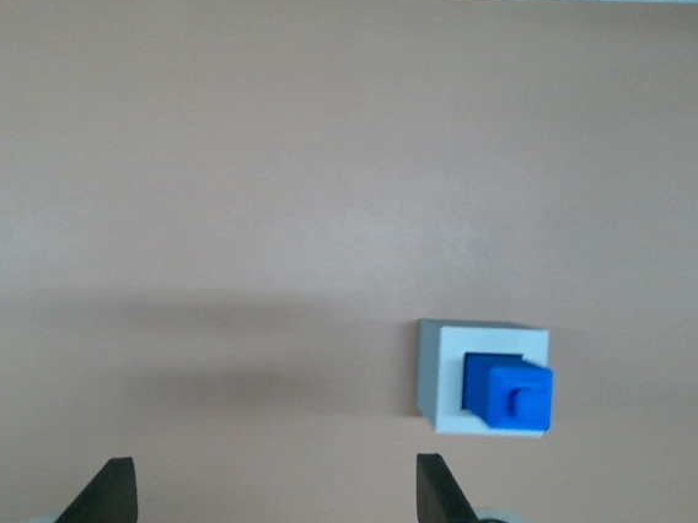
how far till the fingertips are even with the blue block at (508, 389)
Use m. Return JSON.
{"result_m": 0.177}
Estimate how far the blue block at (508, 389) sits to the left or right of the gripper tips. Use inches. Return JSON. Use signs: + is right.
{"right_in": 5.9}
